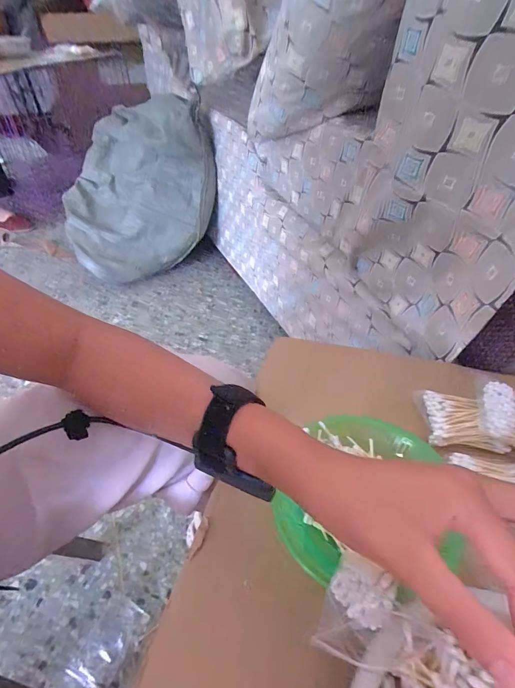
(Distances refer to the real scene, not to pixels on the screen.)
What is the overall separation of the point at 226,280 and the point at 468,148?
1.076 meters

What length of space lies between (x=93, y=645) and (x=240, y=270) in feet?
3.547

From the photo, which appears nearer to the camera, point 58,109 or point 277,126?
point 277,126

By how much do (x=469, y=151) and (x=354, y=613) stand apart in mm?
456

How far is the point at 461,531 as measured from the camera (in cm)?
16.8

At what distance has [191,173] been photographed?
48.94 inches

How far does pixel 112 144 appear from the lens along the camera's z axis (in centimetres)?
129.6

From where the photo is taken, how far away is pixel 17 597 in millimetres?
660

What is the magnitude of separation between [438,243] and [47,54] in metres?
2.130

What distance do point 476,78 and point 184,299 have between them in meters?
1.094

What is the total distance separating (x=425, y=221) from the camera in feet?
1.576

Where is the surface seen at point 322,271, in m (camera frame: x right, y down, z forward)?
(0.146, -0.164, 0.804)

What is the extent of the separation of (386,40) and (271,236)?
0.527m

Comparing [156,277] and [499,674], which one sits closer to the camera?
[499,674]

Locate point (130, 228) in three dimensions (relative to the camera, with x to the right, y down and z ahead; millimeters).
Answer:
(-474, -429, 1329)

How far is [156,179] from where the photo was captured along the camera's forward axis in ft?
4.167

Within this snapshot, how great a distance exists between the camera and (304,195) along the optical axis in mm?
788

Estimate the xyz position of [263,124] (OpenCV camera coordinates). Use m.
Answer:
(0.013, -0.445, 0.726)

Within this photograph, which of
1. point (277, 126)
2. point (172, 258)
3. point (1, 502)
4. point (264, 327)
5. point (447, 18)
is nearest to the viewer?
point (1, 502)

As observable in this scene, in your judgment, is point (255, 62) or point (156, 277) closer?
point (255, 62)

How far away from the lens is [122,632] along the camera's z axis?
0.629 m

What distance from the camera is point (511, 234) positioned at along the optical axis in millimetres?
397

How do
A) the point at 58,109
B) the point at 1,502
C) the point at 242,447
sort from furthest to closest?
1. the point at 58,109
2. the point at 1,502
3. the point at 242,447
